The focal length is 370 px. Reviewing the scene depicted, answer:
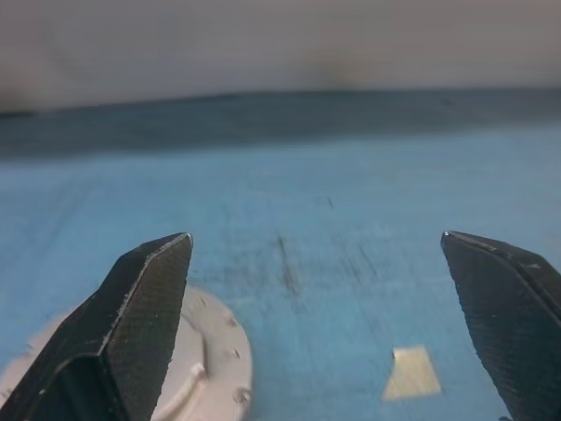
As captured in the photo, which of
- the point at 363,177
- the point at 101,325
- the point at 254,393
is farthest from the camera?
the point at 363,177

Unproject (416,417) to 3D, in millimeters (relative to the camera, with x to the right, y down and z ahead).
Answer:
(61, 93, 163)

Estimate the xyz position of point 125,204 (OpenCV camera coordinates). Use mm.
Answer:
(-134, -5, 317)

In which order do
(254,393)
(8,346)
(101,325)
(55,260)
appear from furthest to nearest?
(55,260)
(8,346)
(254,393)
(101,325)

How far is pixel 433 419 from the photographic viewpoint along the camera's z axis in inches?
6.38

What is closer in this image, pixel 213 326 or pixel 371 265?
pixel 213 326

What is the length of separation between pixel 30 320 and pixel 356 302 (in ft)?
0.64

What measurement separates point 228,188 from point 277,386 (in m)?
0.20

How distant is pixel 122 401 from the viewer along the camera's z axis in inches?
2.49

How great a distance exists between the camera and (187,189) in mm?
338

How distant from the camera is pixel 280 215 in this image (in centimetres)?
30.0

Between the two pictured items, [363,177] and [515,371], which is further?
[363,177]

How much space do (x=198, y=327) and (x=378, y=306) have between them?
10.6 cm

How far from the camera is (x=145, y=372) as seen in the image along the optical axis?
7.3 cm

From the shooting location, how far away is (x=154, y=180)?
349 millimetres

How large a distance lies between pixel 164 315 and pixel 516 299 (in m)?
0.08

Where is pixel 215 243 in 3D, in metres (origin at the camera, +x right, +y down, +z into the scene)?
(-0.048, 0.025, 0.271)

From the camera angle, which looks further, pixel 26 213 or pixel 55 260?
pixel 26 213

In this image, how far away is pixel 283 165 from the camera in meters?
0.37

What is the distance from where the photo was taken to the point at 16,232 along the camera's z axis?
286 mm

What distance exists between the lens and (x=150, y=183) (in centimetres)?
34.6

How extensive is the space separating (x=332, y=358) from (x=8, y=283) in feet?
0.71

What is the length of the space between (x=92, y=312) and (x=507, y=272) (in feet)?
0.27
